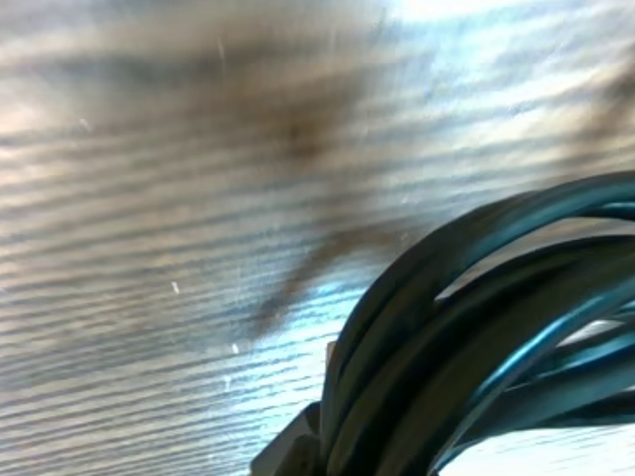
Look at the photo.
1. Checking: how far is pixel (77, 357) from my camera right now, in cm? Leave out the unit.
15.5
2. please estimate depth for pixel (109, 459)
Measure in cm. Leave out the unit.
16.7
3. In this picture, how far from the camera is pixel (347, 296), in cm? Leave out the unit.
14.8
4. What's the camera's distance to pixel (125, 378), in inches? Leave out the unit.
6.2
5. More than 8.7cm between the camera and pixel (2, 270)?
Yes
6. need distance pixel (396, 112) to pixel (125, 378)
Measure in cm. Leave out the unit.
10.0
